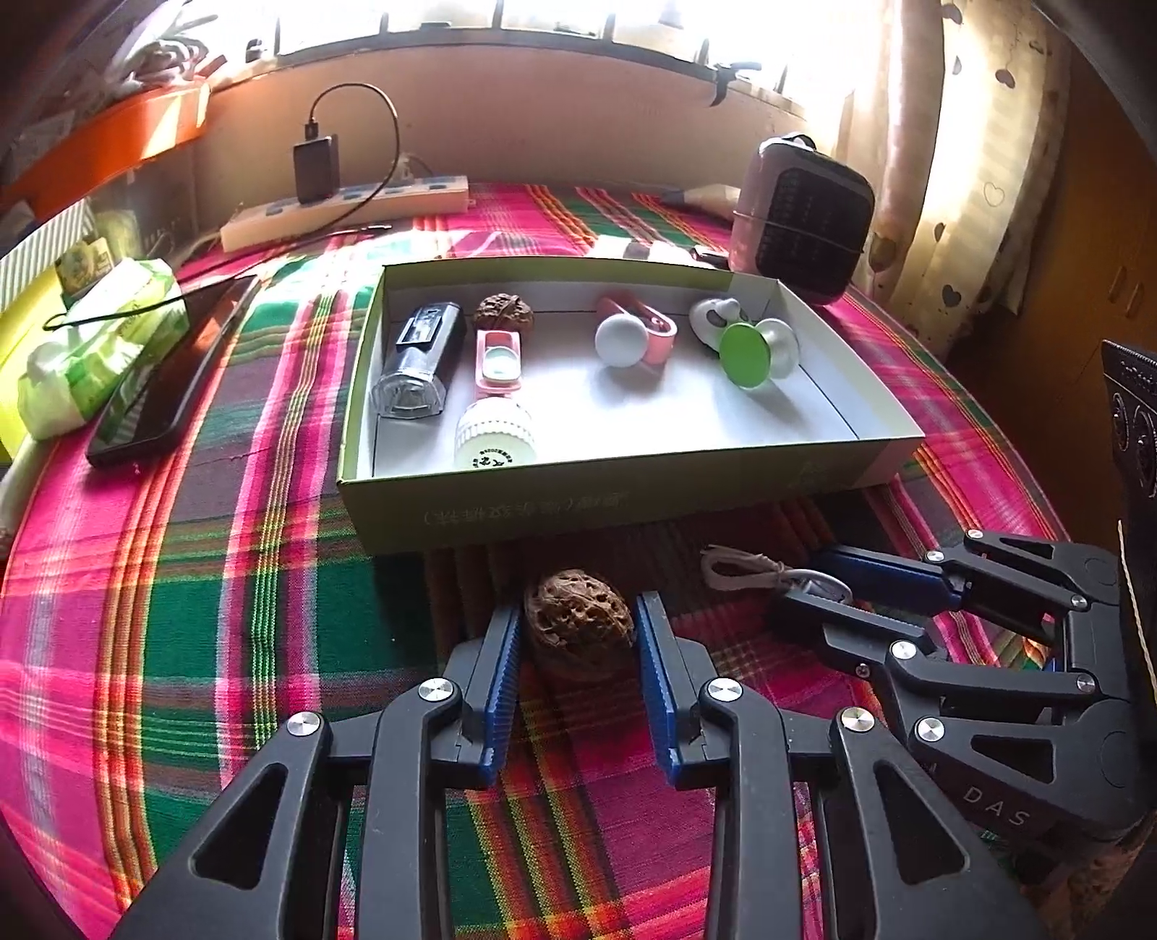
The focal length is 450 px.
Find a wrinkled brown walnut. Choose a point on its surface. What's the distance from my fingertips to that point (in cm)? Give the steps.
Where the fingertips would meet: pixel (577, 608), depth ~ 13.1 cm
Wrinkled brown walnut: pixel (580, 621), depth ~ 10.1 cm
Ahead = object depth - fingertip depth = 10.1 - 13.1 = -3.0 cm
Right of the fingertips ~ 0.1 cm
Down from the fingertips ~ -0.4 cm
Total distance = sqrt(ahead**2 + right**2 + down**2) = sqrt((-3.0)**2 + 0.1**2 + (-0.4)**2) = 3.0 cm
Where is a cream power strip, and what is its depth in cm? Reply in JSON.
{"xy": [279, 220], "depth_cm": 28.6}
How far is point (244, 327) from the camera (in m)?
0.199
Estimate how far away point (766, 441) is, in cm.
19.3
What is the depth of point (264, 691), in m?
0.097
